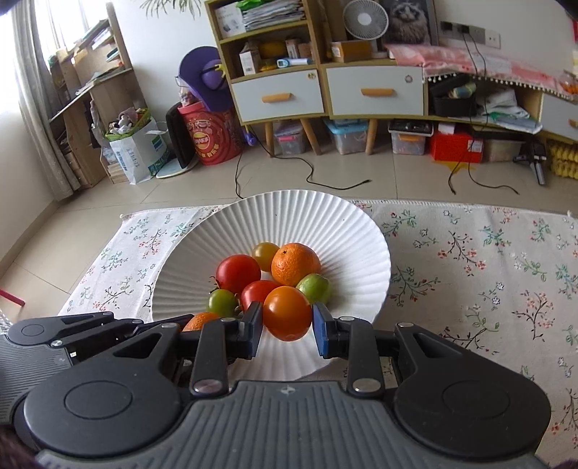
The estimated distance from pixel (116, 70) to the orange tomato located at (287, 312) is 1.80 m.
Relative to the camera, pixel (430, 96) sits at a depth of 0.77 m.
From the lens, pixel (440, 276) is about 0.22 m away.
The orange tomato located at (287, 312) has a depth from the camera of 0.13 m.
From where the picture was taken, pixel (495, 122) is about 0.69 m away.
